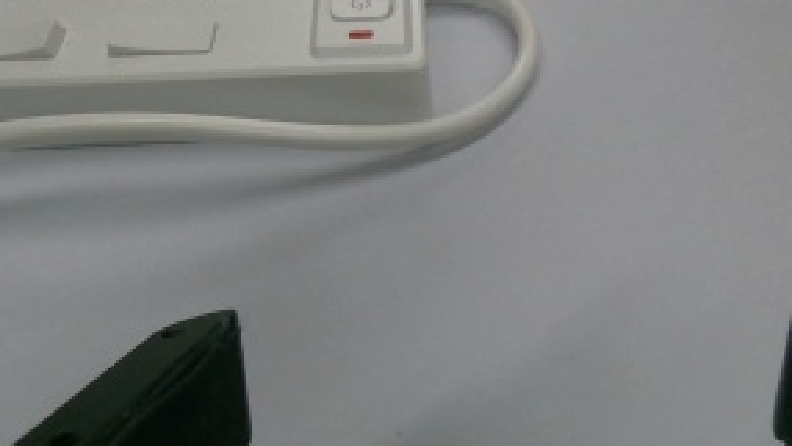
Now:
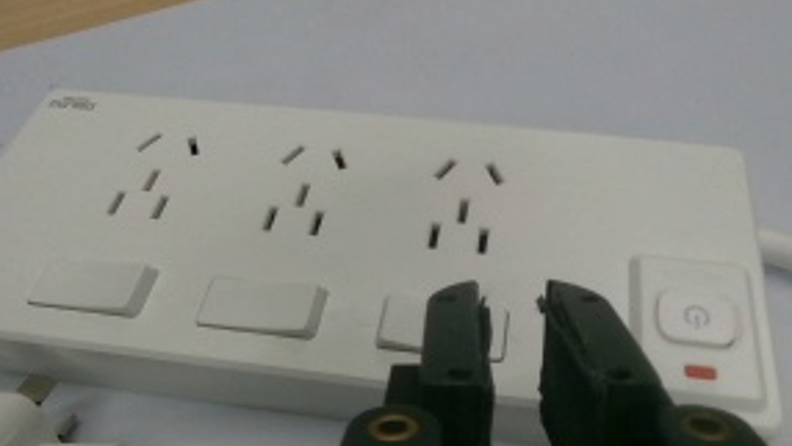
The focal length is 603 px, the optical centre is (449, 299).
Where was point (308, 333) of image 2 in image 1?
[49, 54]
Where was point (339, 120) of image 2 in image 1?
out of view
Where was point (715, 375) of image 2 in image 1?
[372, 35]
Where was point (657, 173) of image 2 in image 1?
out of view
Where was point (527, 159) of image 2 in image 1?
out of view
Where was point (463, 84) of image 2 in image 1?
out of view
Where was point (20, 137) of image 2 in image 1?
out of view
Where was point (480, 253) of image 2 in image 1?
out of view
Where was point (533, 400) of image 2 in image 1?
[235, 71]
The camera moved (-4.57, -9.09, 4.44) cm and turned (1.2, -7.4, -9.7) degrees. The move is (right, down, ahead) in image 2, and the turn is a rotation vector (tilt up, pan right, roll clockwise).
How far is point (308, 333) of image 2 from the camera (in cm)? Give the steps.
Match in image 1: (49, 54)
Lens distortion: small
Without the rotation = (49, 54) rotated by (-1.2, 7.4, 9.7) degrees = (196, 32)
Parallax in y = 32 - 333 = -301 px
Pixels from centre = 32 - 299 = -267 px
Depth = (focal length * move down - pixels from centre * move ahead) / parallax = (603 * (-9.09) - (-267) * 4.44) / (-301) = (-5481.27 - (-1185.48)) / (-301) = -4295.79 / (-301) = 14.3 cm
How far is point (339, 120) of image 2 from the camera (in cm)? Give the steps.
Match in image 1: out of view, so can't triangulate
Depth by eye ~ 17.9 cm
